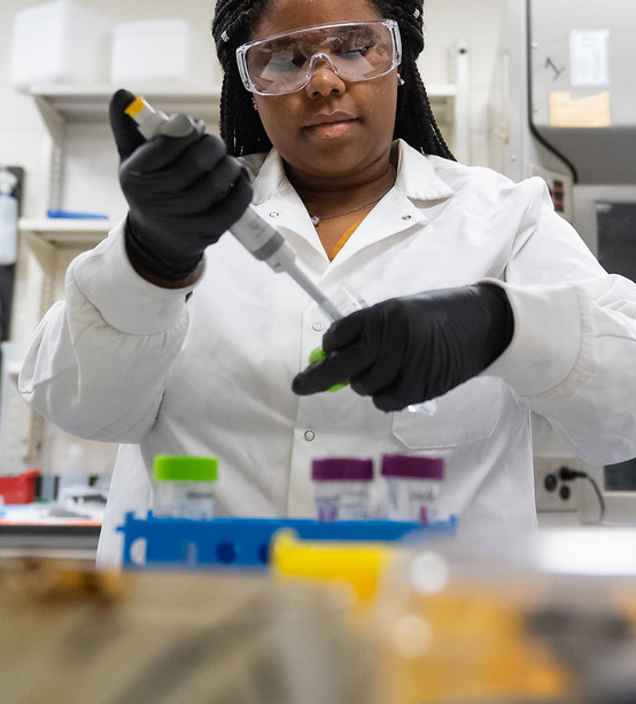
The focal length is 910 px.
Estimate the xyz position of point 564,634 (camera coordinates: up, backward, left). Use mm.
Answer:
(-86, -278, -75)

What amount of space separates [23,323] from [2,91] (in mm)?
950

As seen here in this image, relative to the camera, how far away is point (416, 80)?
1341mm

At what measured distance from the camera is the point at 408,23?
1238 millimetres

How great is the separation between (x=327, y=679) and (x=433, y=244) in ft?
2.99

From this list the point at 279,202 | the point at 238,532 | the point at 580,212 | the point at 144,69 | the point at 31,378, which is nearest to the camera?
the point at 238,532

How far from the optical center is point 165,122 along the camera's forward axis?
0.81 meters

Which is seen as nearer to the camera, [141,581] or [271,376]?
[141,581]

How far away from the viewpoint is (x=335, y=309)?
0.92m

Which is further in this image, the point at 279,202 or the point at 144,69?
the point at 144,69

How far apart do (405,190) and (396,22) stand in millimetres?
232

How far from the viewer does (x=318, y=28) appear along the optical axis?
43.4 inches

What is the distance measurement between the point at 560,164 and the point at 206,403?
1.62 m

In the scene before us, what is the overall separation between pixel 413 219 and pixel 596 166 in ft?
4.70

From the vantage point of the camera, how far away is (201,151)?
797mm

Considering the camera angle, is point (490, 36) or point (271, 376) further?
point (490, 36)

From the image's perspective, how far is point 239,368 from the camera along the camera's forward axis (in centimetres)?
106

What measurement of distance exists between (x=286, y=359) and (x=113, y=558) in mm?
293

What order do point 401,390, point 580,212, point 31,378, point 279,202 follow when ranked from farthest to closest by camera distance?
point 580,212 > point 279,202 > point 31,378 > point 401,390

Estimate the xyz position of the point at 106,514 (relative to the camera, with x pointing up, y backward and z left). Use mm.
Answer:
(-200, -1131, 262)

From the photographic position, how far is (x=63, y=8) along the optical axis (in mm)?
3219

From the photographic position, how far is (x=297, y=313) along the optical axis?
1.09 m

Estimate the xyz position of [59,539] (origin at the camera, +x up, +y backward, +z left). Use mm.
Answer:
(-478, -2340, 661)
